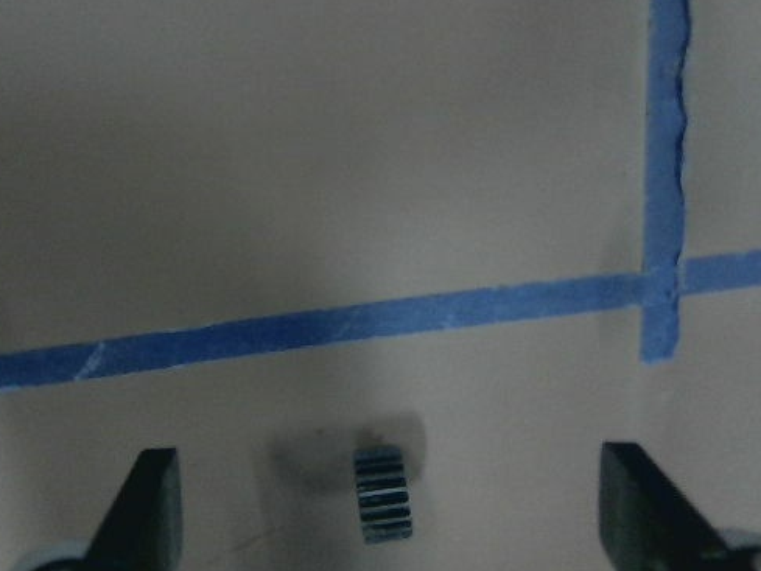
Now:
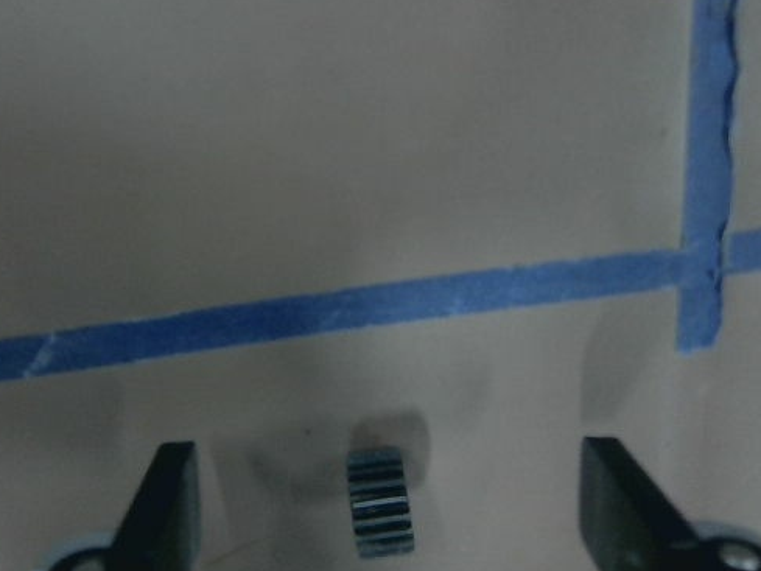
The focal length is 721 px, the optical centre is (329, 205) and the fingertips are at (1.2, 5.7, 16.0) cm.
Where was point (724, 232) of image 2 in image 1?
[679, 259]
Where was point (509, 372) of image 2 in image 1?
[495, 379]
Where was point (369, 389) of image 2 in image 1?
[374, 394]
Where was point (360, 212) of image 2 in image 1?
[367, 239]
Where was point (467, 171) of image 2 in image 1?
[459, 205]
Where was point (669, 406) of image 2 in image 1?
[636, 411]
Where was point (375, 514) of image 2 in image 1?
[378, 502]
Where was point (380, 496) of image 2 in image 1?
[382, 487]
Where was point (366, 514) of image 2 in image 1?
[370, 502]
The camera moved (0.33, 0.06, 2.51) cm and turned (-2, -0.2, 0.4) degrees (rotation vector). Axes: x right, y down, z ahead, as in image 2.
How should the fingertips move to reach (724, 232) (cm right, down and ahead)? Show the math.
Match in image 1: (679, 259)
Lens distortion: small
Without the rotation = (679, 259) rotated by (2, 0.2, -0.4) degrees = (682, 231)
Parallax in x = 682 - 724 = -42 px
Pixels from centre = 682 - 329 = 353 px
Depth = (focal length · move right - pixels from centre · move ahead) / parallax = (721 · 0.33 - 353 · 2.51) / (-42) = (237.93 - 886.03) / (-42) = -648.1 / (-42) = 15.4 cm
Right of the camera = (x - centre x) · depth / focal length = (724 - 329) · 15.4 / 721 = 8.4 cm
Down from the camera = (y - centre y) · depth / focal length = (232 - 205) · 15.4 / 721 = 0.6 cm
Offset = (right, down, depth) - fingertips = (8.4, 0.6, 15.4) - (1.2, 5.7, 16.0) = (7.2, -5.1, -0.6) cm
Between the fingers? no
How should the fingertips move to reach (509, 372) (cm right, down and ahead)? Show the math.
Match in image 1: (495, 379)
Lens distortion: small
Without the rotation = (495, 379) rotated by (2, 0.2, -0.4) degrees = (497, 352)
Parallax in y = 352 - 372 = -20 px
Pixels from centre = 352 - 205 = 147 px
Depth = (focal length · move down - pixels from centre · move ahead) / parallax = (721 · 0.06 - 147 · 2.51) / (-20) = (43.26 - 368.97) / (-20) = -325.71 / (-20) = 16.3 cm
Right of the camera = (x - centre x) · depth / focal length = (509 - 329) · 16.3 / 721 = 4.1 cm
Down from the camera = (y - centre y) · depth / focal length = (372 - 205) · 16.3 / 721 = 3.8 cm
Offset = (right, down, depth) - fingertips = (4.1, 3.8, 16.3) - (1.2, 5.7, 16.0) = (2.9, -1.9, 0.3) cm
Between the fingers? no
